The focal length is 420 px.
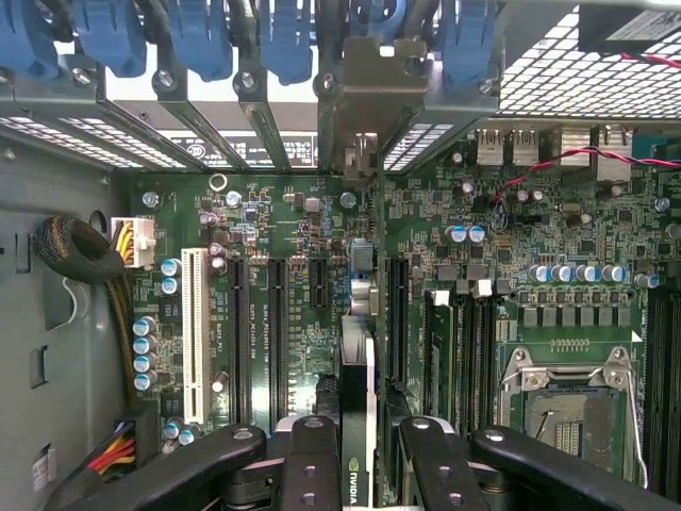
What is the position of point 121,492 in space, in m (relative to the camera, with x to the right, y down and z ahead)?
(-0.040, 0.043, 0.077)

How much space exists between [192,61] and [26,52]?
3.6cm

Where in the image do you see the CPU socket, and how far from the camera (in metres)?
(564, 394), 0.225 metres

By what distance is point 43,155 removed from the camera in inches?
6.09

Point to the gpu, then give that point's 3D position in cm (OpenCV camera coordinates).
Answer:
(356, 373), at (0.6, 3.7, 13.8)

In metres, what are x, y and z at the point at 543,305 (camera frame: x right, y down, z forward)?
(0.109, 0.024, 0.224)

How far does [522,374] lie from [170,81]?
8.33 inches

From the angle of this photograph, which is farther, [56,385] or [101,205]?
[101,205]

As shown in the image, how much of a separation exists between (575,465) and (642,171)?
0.662 ft

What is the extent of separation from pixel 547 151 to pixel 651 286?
0.097 meters

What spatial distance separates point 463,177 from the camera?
217 millimetres

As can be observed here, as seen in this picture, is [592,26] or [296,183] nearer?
[592,26]

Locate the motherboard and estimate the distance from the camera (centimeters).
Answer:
[266, 224], 21.5 centimeters

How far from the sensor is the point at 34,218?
5.95 inches

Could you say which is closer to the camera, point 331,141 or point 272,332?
point 331,141

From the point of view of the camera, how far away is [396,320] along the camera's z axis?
0.711 ft

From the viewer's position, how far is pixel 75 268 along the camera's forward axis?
0.498 ft

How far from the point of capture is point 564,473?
0.272 feet

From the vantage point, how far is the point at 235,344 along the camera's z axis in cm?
21.5

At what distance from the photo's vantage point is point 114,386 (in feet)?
0.674
